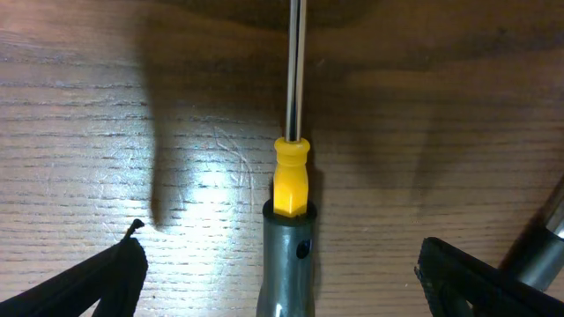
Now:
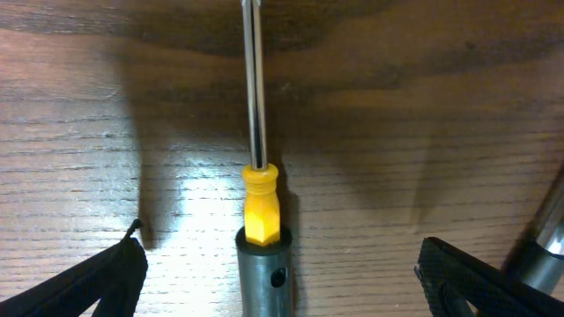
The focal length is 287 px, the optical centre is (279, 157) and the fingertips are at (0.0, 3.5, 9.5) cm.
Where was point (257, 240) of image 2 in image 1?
[285, 211]
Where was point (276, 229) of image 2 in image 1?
[303, 202]
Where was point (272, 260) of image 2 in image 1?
[299, 231]
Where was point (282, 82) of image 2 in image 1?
[318, 58]
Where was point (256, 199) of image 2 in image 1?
[286, 171]
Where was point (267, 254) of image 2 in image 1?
[294, 225]
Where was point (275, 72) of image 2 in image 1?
[312, 48]
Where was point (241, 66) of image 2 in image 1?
[282, 39]
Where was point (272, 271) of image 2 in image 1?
[298, 242]
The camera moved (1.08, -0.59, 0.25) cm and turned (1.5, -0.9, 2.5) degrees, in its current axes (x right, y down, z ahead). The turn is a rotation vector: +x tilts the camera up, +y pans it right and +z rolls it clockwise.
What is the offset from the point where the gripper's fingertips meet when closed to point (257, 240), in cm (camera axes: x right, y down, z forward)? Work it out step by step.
In image 1: (285, 211)
Lens distortion: small
Corrected for the turn = (285, 211) rotated by (-1.5, 0.9, -2.5) degrees = (292, 218)
Shift in x = 292 − 257 = 35 px
Pixels from centre = 292 − 279 = 13 px
Depth = (focal length × move right − pixels from centre × move ahead) ÷ shift = (287 × 1.08 − 13 × 0.25) ÷ 35 = (309.96 − 3.25) ÷ 35 = 306.71 ÷ 35 = 8.8 cm
Right of the camera = (x − centre x) × depth ÷ focal length = (257 − 279) × 8.8 ÷ 287 = -0.7 cm
Down from the camera = (y − centre y) × depth ÷ focal length = (240 − 157) × 8.8 ÷ 287 = 2.5 cm
From the fingertips = (right, down, depth) − fingertips = (-0.7, 2.5, 8.8) − (0.0, 3.5, 9.5) = (-0.7, -1.0, -0.7) cm
Between the fingers? maybe
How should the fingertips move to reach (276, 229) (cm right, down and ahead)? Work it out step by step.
In image 1: (303, 202)
Lens distortion: small
Corrected for the turn = (303, 202) rotated by (-1.5, 0.9, -2.5) degrees = (310, 209)
Shift in x = 310 − 276 = 34 px
Pixels from centre = 310 − 279 = 31 px
Depth = (focal length × move right − pixels from centre × move ahead) ÷ shift = (287 × 1.08 − 31 × 0.25) ÷ 34 = (309.96 − 7.75) ÷ 34 = 302.21 ÷ 34 = 8.9 cm
Right of the camera = (x − centre x) × depth ÷ focal length = (276 − 279) × 8.9 ÷ 287 = -0.1 cm
Down from the camera = (y − centre y) × depth ÷ focal length = (229 − 157) × 8.9 ÷ 287 = 2.2 cm
From the fingertips = (right, down, depth) − fingertips = (-0.1, 2.2, 8.9) − (0.0, 3.5, 9.5) = (-0.1, -1.3, -0.6) cm
Between the fingers? maybe
